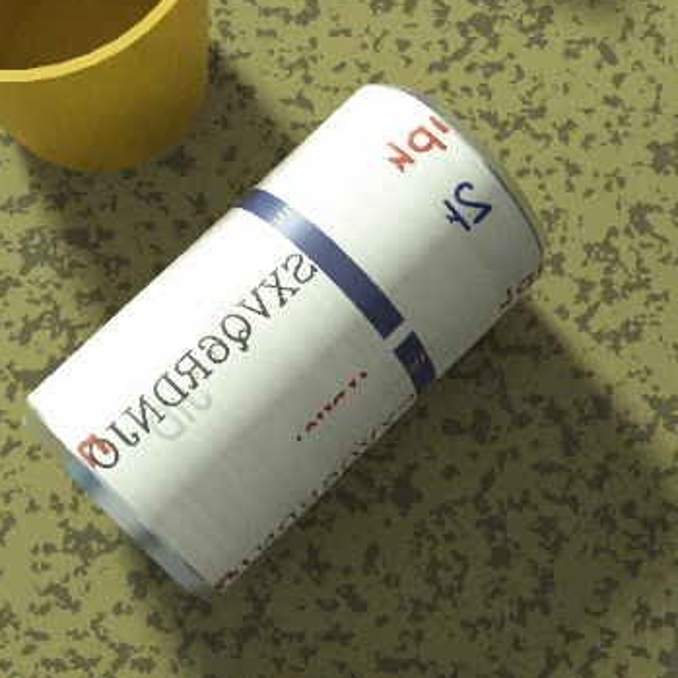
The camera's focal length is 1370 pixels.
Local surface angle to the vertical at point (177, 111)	10°
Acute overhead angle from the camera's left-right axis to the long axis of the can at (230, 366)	45°
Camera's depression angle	72°
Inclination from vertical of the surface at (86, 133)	10°
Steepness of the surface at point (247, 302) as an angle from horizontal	5°
